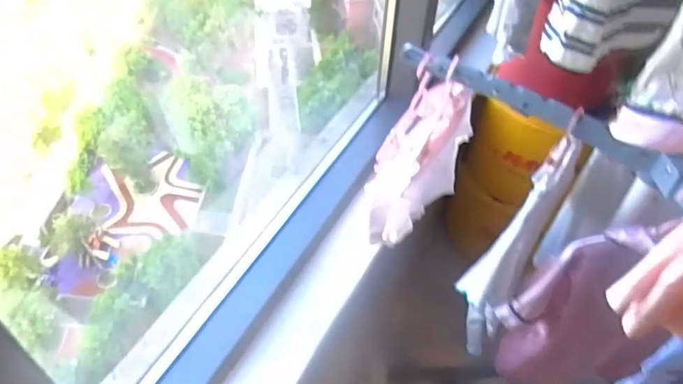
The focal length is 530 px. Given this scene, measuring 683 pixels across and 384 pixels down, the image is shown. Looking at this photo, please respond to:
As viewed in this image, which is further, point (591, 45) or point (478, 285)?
point (478, 285)

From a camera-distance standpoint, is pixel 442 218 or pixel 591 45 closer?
pixel 591 45

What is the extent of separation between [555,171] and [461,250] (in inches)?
34.97

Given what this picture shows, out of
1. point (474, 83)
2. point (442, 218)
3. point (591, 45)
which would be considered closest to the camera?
point (591, 45)

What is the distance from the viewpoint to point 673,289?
1.305 feet

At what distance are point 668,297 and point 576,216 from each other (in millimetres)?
682

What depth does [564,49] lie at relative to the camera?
609 mm

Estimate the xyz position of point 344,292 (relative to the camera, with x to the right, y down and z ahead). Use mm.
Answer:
(9, 283, 1474)

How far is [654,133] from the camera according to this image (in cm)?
46.2

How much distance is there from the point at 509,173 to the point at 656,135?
995 mm

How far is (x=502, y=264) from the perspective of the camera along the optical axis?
0.79 metres

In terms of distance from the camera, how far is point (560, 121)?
2.490 feet

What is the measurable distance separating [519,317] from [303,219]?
42.1 centimetres

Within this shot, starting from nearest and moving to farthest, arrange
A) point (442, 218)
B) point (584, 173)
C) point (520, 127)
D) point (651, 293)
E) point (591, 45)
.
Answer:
1. point (651, 293)
2. point (591, 45)
3. point (584, 173)
4. point (520, 127)
5. point (442, 218)

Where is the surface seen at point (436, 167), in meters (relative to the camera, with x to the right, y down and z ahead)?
(0.165, -0.043, 0.907)

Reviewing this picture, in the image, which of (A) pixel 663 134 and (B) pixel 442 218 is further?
(B) pixel 442 218

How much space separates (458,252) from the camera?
166.0 cm

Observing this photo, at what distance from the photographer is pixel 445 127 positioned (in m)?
0.86

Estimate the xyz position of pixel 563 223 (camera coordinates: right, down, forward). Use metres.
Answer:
(0.463, 0.065, 1.096)

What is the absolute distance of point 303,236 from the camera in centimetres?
98.2

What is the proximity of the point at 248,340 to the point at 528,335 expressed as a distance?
19.43 inches

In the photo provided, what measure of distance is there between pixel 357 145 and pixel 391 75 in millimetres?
215

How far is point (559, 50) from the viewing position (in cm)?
61.4
